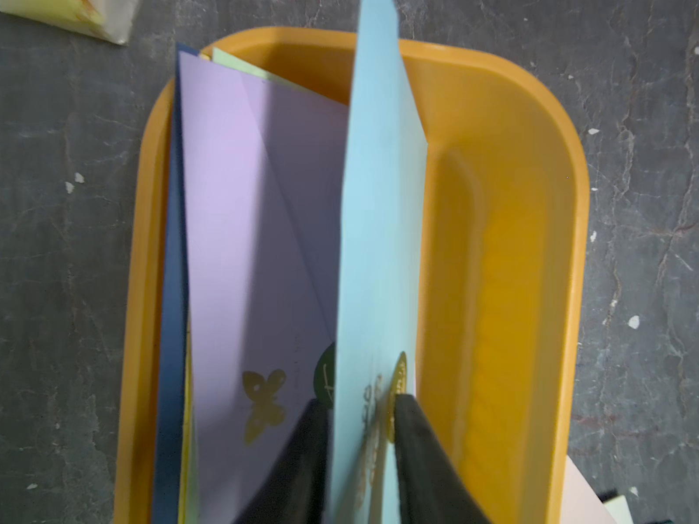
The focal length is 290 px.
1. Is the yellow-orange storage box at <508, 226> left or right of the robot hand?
Right.
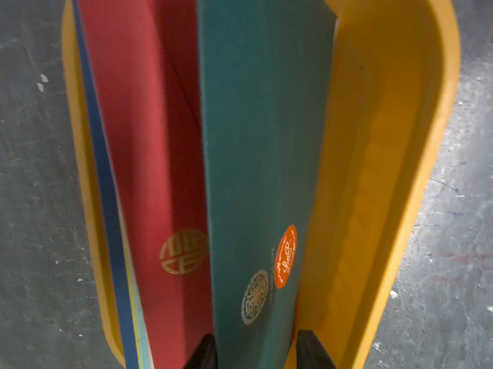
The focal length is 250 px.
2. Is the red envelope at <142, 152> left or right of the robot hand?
Left.
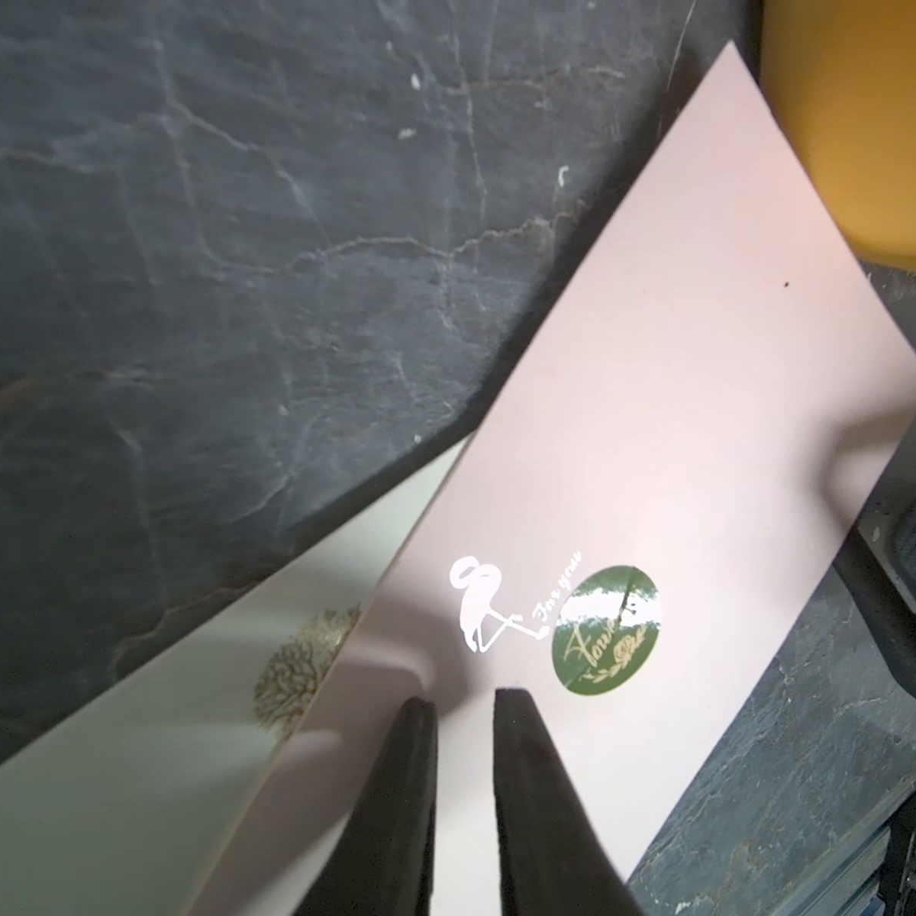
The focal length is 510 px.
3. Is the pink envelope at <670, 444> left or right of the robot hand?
Right.
